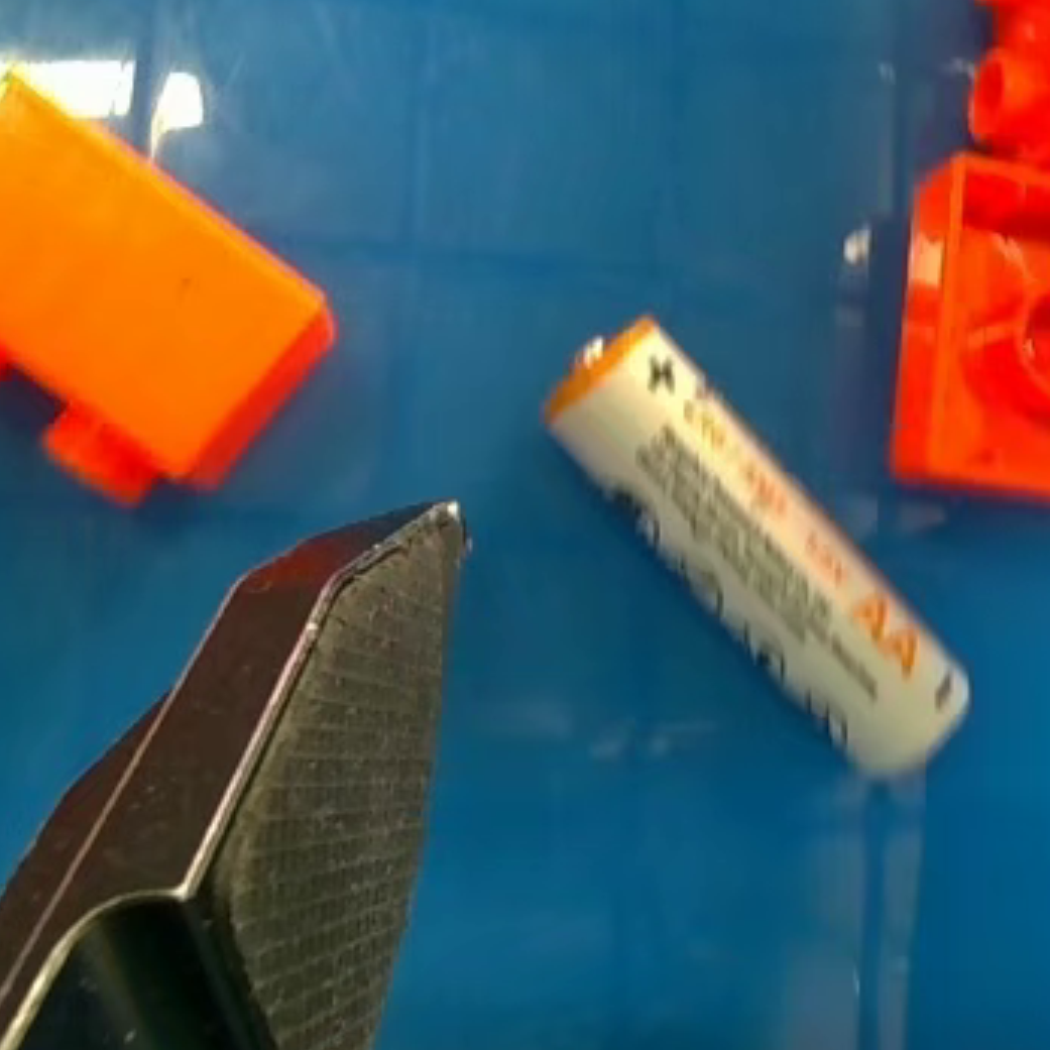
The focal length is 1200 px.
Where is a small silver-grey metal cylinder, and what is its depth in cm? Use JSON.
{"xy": [761, 543], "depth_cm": 11.6}
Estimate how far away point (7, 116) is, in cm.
10.4
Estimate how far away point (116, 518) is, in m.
0.117
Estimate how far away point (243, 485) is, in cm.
12.0
